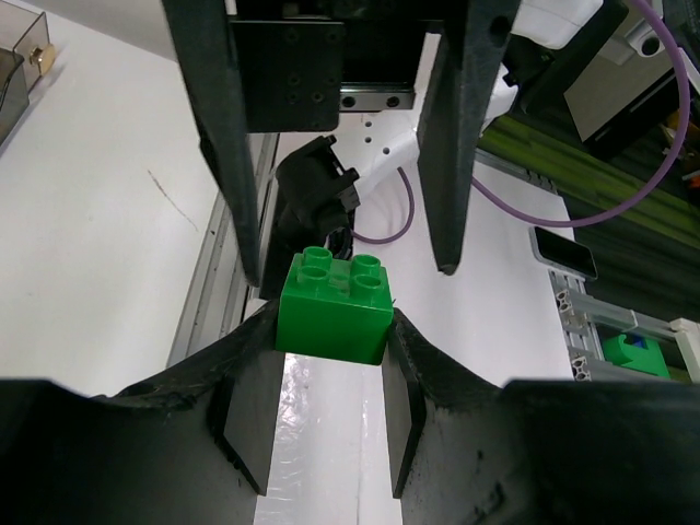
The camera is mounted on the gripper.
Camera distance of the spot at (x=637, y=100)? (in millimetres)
The camera is 2820mm from the spot at (x=637, y=100).
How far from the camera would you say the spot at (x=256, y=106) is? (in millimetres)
That's 176mm.
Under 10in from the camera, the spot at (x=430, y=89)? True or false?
True
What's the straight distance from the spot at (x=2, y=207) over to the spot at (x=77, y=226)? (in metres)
The distance is about 0.068m.
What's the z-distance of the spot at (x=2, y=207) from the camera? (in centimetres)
The depth is 42.9cm.
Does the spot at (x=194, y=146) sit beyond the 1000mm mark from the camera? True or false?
False
